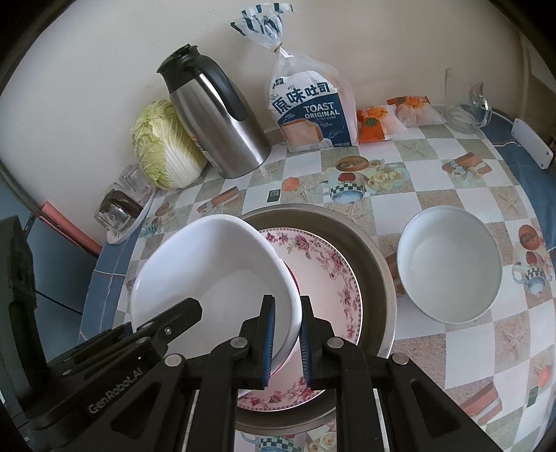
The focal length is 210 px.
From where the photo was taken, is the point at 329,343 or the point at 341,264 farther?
the point at 341,264

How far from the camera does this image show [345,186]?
29.2 centimetres

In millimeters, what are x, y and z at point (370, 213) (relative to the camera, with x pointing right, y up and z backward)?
(115, 41, -257)

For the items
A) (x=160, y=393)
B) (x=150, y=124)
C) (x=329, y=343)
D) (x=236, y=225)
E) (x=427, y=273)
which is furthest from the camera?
(x=150, y=124)

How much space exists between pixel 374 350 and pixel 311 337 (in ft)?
0.284

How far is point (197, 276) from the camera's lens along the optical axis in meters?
0.164

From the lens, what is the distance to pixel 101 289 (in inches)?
17.27

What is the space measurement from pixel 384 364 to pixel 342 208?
0.770ft

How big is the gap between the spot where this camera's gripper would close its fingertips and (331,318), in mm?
76

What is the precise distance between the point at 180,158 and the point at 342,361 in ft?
1.459

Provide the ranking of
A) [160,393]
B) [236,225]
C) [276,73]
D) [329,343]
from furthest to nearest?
[276,73], [236,225], [329,343], [160,393]

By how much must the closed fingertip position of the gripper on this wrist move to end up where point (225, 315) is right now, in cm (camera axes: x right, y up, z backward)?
(-4.8, -2.2, -3.8)

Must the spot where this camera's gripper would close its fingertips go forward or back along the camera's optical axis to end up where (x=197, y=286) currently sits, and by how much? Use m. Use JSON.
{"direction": "forward", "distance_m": 0.038}

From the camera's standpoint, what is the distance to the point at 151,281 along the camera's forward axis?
133mm

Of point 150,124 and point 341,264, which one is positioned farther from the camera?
point 150,124

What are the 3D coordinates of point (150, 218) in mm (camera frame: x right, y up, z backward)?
(-333, 67, -466)

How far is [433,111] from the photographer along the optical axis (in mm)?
265

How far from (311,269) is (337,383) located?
6.02 inches

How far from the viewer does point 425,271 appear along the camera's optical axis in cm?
18.0

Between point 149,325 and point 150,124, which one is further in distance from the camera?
point 150,124

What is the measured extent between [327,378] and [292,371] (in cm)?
12.3

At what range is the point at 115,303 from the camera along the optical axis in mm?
378

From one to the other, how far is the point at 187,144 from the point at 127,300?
0.356 m

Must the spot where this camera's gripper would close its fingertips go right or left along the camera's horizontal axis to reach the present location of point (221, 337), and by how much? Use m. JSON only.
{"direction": "left", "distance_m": 0.050}

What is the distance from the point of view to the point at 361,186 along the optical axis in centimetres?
28.2

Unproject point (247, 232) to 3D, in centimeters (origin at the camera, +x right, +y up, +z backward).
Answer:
(-2.0, 0.7, -12.3)

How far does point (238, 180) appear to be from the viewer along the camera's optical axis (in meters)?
0.397
